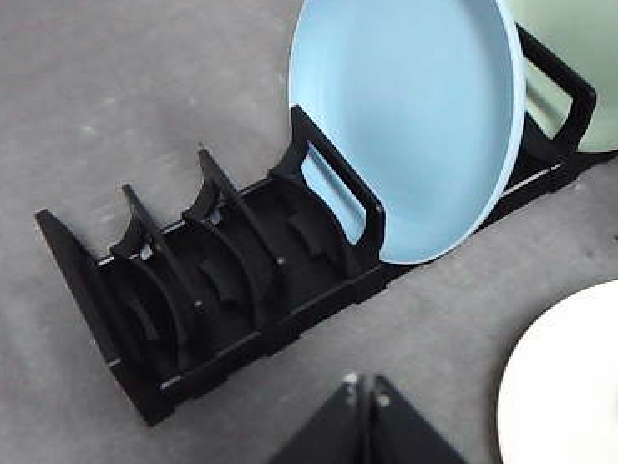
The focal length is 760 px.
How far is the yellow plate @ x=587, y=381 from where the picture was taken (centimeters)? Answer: approximately 43.6 centimeters
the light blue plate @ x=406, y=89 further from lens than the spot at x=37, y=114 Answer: nope
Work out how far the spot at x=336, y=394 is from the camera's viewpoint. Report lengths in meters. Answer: approximately 0.122 meters
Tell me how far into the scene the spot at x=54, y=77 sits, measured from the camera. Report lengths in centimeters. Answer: approximately 64.2 centimeters
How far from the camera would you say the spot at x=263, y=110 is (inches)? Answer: approximately 23.6 inches
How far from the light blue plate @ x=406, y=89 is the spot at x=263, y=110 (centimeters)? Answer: approximately 16.3 centimeters
